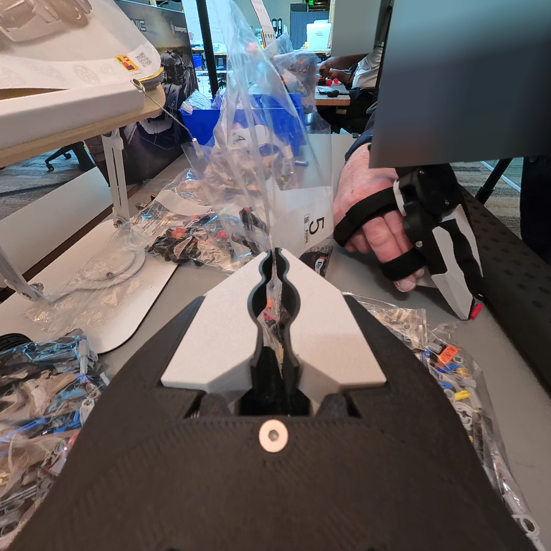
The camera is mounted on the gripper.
Of the open booklet at x=68, y=69 and the point at x=367, y=256, the one farther from the camera is the point at x=367, y=256.
In camera coordinates, the point at x=367, y=222 has a depth of 235 millimeters.
The point at x=250, y=325 has a depth from the camera of 81 millimeters.
The distance separating the point at x=250, y=325 and the point at x=195, y=11 is roughly 6252 millimeters.
